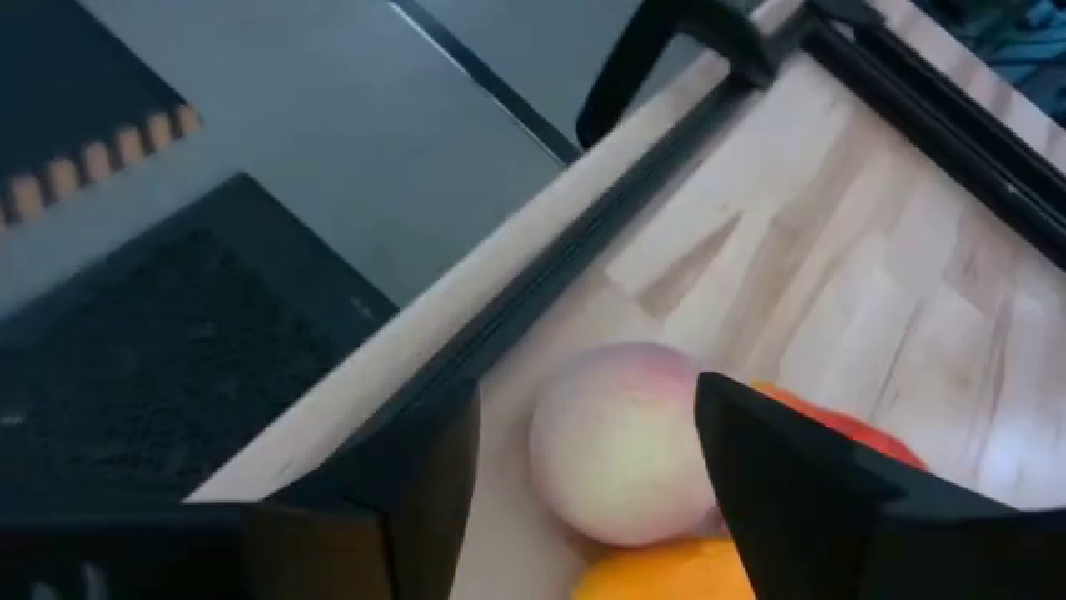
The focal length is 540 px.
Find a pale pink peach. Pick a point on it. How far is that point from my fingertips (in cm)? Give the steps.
Where the fingertips would meet: pixel (588, 400), depth ≈ 11.0 cm
Pale pink peach: pixel (620, 442), depth ≈ 18.9 cm
Forward = object depth − fingertip depth = 18.9 − 11.0 = 7.9 cm
Right of the fingertips ≈ 1.9 cm
Down from the fingertips ≈ 2.9 cm
Distance = √(forward² + right² + down²) = √(7.9² + 1.9² + 2.9²) = 8.6 cm
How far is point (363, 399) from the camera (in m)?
0.213
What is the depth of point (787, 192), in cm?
35.2
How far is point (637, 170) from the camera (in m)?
0.309
